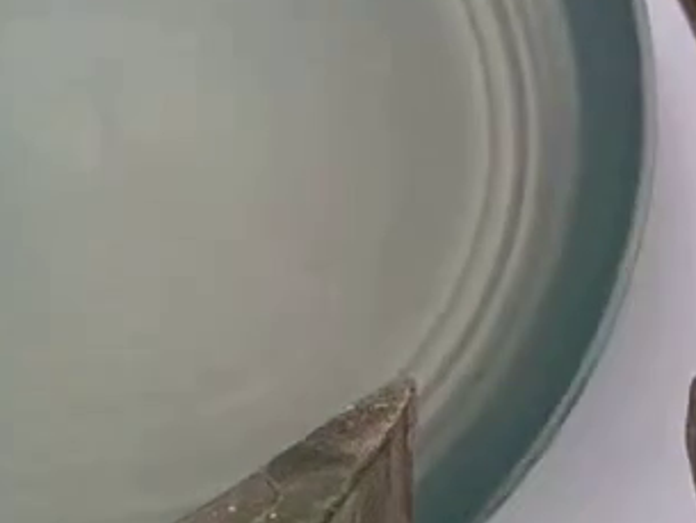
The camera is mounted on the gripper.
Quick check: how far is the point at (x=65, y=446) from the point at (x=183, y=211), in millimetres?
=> I get 46 millimetres.
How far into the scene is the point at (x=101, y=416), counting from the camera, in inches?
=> I'd say 5.5 inches.
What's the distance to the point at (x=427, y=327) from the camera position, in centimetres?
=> I'd say 13.5 centimetres.
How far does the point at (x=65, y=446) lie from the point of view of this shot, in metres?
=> I'd estimate 0.138 metres.
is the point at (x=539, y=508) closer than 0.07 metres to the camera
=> Nope.
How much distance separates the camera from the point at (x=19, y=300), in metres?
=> I'd estimate 0.145 metres.
